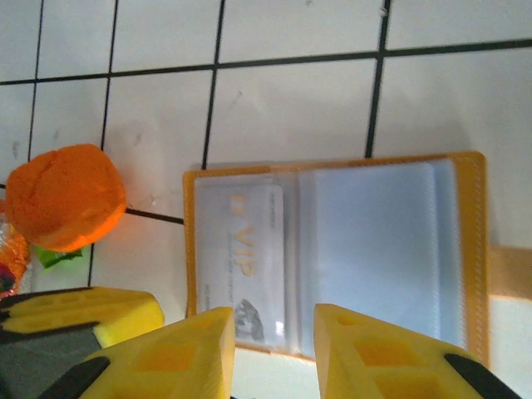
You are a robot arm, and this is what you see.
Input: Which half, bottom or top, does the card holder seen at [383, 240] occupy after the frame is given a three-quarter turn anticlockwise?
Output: Bottom
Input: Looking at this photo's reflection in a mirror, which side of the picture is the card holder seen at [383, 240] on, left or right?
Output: Left
